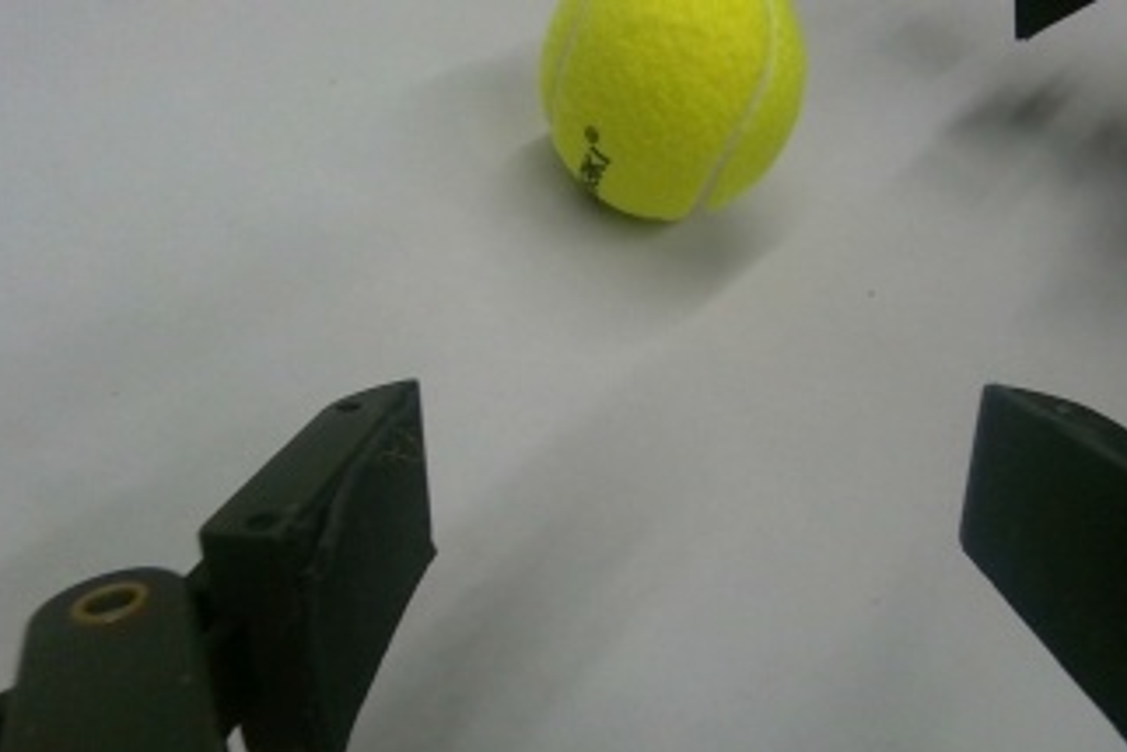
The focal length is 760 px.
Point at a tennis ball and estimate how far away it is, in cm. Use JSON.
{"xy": [673, 75], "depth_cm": 16.2}
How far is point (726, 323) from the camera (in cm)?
20.1
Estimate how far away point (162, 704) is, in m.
0.053
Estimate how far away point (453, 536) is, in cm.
14.9
